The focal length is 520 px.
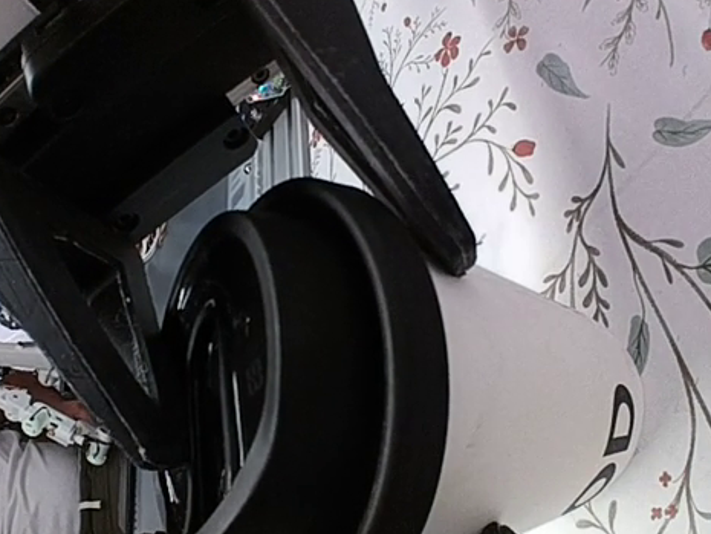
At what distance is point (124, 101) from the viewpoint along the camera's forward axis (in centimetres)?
11.1

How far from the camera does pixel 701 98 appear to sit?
135 millimetres

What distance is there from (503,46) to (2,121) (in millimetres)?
198

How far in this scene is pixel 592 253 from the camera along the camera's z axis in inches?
6.40

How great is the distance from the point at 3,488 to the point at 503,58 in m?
1.040

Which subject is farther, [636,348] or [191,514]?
[636,348]

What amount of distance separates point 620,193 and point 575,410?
90 millimetres

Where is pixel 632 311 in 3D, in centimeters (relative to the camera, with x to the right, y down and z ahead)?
(8.6, 1.3, 14.7)

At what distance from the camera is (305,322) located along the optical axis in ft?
0.219

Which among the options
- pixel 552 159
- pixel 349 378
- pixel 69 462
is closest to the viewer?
pixel 349 378

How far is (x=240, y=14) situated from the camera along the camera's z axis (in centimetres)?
10.9

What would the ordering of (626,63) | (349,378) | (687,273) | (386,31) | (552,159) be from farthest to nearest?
(386,31) → (552,159) → (626,63) → (687,273) → (349,378)

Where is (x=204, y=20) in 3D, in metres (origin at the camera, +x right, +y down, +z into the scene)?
(-0.033, -0.055, 0.104)

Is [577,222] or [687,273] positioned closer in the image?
[687,273]

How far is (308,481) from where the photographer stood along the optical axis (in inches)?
2.52

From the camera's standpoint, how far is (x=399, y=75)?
278 mm

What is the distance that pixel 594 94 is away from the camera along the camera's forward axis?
0.562 feet

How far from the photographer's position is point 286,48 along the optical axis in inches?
3.40

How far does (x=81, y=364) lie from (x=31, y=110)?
6.5cm

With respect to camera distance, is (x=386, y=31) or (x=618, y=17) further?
(x=386, y=31)

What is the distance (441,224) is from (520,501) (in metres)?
0.054

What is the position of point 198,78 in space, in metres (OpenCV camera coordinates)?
(-0.039, -0.048, 0.121)

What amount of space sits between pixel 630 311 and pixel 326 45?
12.1 centimetres
